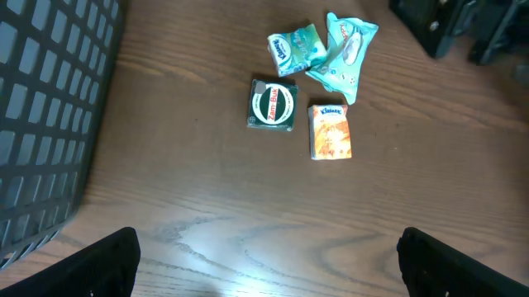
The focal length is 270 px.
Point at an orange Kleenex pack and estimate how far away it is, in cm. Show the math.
Pixel: (330, 132)
Edges: (329, 104), (331, 159)
Apparent size = √((331 - 329)² + (159 - 104)²) = 55 px
Physical size ≈ 7.4 cm
Distance from the camera = focal length × physical size / apparent size = 270 × 7.4 / 55 = 36.3 cm
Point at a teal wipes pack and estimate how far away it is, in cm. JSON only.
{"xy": [347, 54], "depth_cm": 36.5}
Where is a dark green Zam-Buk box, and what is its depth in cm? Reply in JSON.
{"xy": [274, 105], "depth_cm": 36.2}
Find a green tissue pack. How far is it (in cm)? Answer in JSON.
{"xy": [295, 48], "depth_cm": 35.7}
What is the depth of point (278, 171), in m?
0.380
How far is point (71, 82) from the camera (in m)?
0.266
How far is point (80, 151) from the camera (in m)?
0.310
